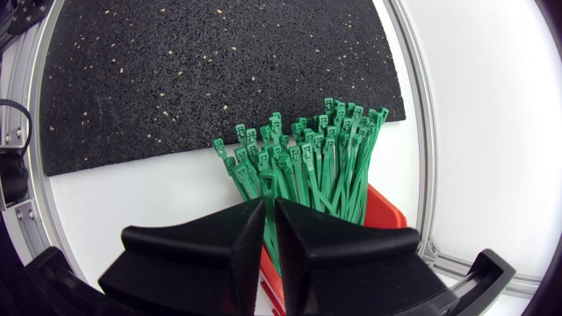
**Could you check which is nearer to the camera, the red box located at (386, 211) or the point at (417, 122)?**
Looks like the red box located at (386, 211).

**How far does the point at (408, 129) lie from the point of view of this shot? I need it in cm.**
Roughly 36cm from the viewpoint.

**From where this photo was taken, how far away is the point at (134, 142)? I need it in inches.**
Close to 7in.

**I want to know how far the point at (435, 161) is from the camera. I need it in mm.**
Its depth is about 352mm.

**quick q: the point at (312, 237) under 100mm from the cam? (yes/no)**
Yes.

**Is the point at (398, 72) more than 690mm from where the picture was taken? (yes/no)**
No.

